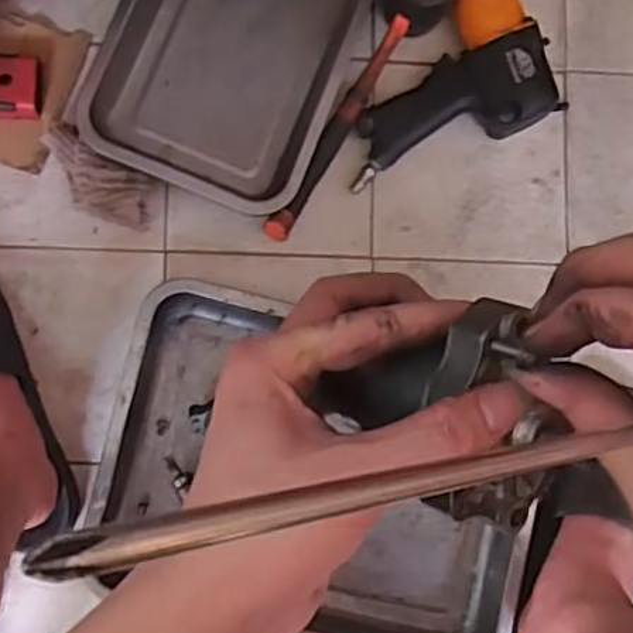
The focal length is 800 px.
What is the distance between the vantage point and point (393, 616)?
2.511 ft

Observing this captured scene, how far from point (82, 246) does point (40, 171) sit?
8.1 cm

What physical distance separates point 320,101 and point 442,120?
12.2 cm

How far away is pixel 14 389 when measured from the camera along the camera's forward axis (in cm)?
68.8

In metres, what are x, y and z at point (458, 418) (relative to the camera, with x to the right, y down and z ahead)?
(0.043, 0.031, 0.243)

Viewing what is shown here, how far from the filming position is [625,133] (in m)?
0.84

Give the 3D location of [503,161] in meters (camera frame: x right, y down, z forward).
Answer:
(0.192, -0.158, 0.822)

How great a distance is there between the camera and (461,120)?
2.678 ft

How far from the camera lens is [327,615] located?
0.76m

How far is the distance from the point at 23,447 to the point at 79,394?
10.7 centimetres

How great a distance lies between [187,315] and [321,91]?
0.823 feet

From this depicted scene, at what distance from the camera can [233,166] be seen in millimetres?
775

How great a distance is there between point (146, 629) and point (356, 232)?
0.60 meters

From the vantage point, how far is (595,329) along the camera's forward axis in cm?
22.2

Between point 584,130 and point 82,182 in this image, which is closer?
point 82,182

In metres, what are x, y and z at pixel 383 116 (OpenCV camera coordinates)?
(0.067, -0.198, 0.797)

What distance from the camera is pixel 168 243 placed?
77.8 cm

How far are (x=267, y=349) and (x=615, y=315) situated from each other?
11.4 cm

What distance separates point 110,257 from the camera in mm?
770
